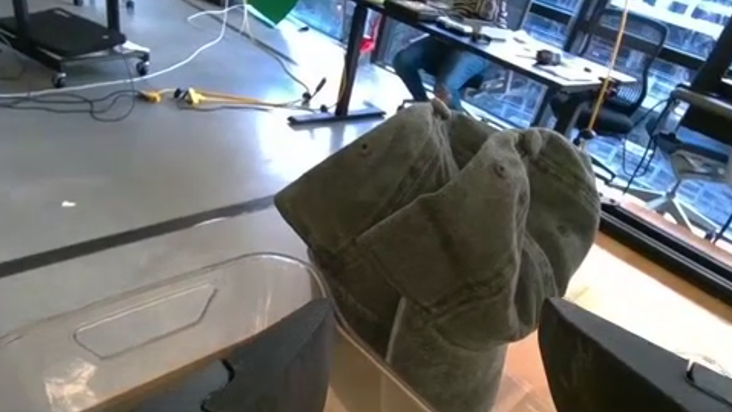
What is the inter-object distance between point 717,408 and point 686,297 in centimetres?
63.8

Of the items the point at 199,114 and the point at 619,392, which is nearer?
the point at 619,392

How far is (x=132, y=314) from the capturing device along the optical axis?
25.7 cm

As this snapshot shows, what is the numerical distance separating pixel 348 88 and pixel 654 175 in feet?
6.541

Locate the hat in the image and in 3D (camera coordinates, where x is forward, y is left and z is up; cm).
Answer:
(458, 245), at (24.9, -4.7, -2.0)

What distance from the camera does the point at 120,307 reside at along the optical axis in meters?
0.252

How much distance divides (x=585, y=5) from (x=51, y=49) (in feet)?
10.650

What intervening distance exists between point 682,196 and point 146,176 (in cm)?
289.4

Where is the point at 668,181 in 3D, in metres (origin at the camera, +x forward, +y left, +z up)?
(2.936, -1.834, 0.149)

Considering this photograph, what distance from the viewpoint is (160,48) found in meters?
3.674

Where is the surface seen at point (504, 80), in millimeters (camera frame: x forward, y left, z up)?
(3393, -947, 852)

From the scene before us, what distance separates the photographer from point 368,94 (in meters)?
3.692

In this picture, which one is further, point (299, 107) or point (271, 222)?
point (299, 107)

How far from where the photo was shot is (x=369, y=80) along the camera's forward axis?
3842 mm

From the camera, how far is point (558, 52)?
7.737ft

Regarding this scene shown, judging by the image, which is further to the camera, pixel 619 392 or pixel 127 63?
pixel 127 63

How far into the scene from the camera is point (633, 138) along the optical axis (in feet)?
10.196

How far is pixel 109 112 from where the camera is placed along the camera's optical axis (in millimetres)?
2680
